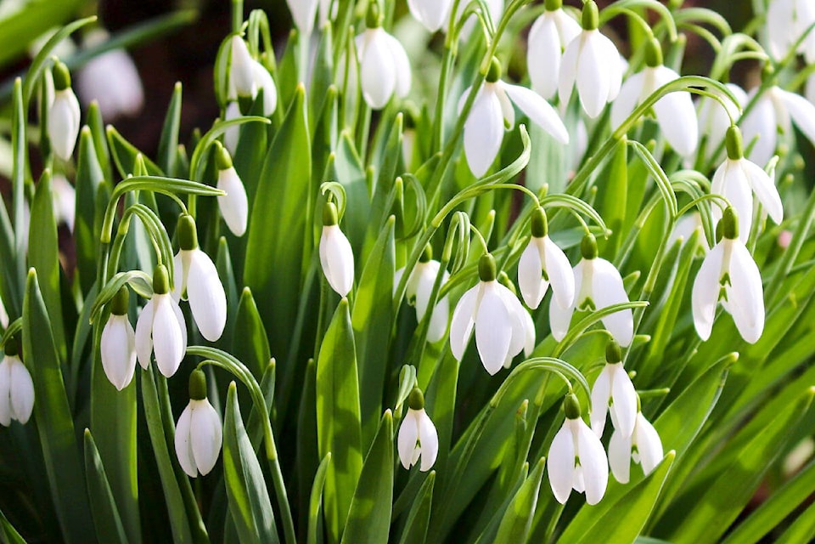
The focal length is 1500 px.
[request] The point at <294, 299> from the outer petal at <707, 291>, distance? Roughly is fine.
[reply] 14cm
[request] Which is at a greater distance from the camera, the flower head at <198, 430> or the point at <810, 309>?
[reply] the point at <810, 309>
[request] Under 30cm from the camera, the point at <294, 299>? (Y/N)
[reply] N
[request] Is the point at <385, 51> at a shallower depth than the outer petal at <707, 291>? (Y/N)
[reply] N
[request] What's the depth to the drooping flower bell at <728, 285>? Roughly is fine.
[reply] 36cm
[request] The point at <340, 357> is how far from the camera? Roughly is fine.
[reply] 39cm
